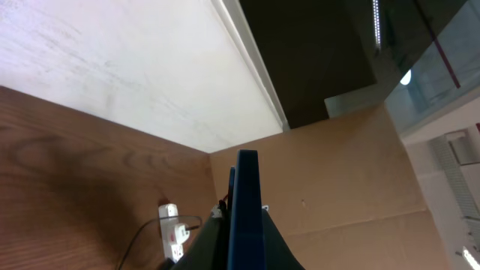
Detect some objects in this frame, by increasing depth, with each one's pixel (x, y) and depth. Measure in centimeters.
- white power strip: [175, 252], 63.9 cm
- cardboard box: [343, 191], 91.2 cm

